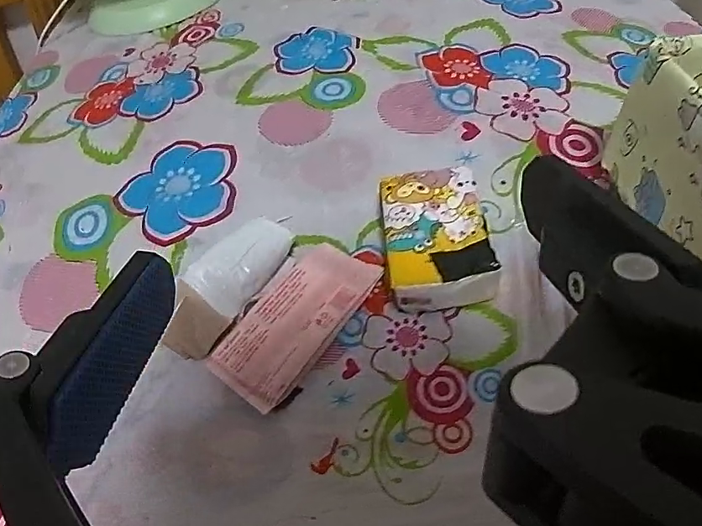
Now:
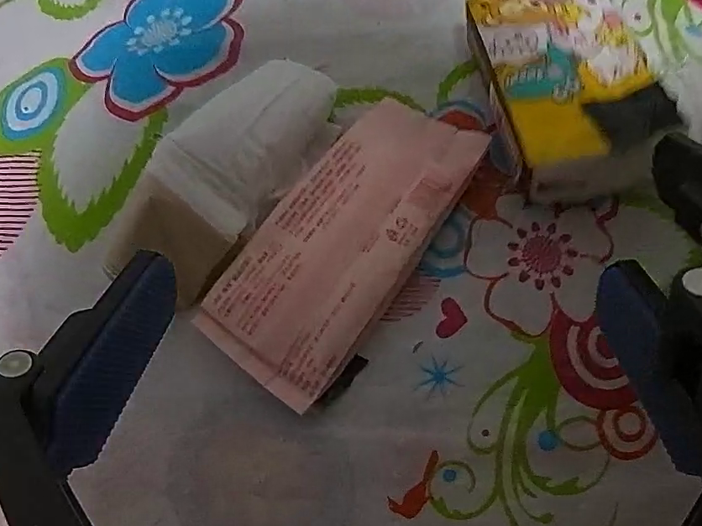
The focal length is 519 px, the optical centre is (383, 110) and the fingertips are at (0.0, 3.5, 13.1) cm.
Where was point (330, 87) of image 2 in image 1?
[289, 236]
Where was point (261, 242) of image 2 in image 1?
[246, 323]
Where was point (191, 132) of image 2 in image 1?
[207, 262]
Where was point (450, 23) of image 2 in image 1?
[370, 193]
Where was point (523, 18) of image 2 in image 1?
[410, 198]
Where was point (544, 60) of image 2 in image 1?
[415, 227]
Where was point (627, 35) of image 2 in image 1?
[477, 208]
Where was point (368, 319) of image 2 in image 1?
[303, 366]
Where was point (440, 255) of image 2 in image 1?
[348, 334]
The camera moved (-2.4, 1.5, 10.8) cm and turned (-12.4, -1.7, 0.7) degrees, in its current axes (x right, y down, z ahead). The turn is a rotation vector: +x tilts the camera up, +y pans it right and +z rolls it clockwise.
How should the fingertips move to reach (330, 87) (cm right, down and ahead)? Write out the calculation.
Same point in image 1: (289, 236)
Lens distortion: too large to triangulate
Estimated depth: about 16.1 cm
Right of the camera = (x - centre x) * depth / focal length = (330 - 383) * 16.1 / 519 = -1.6 cm
Down from the camera = (y - centre y) * depth / focal length = (87 - 110) * 16.1 / 519 = -0.7 cm
Offset = (right, down, depth) - fingertips = (-1.6, -0.7, 16.1) - (0.0, 3.5, 13.1) = (-1.6, -4.2, 3.0) cm
Between the fingers? no
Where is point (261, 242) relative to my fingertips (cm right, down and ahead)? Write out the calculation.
Same point in image 1: (246, 323)
Lens distortion: too large to triangulate
Estimated depth: about 13.1 cm
Right of the camera: about -3.2 cm
Down from the camera: about 3.5 cm
Offset = (right, down, depth) - fingertips = (-3.2, 3.5, 13.1) - (0.0, 3.5, 13.1) = (-3.2, 0.0, 0.0) cm
Between the fingers? maybe
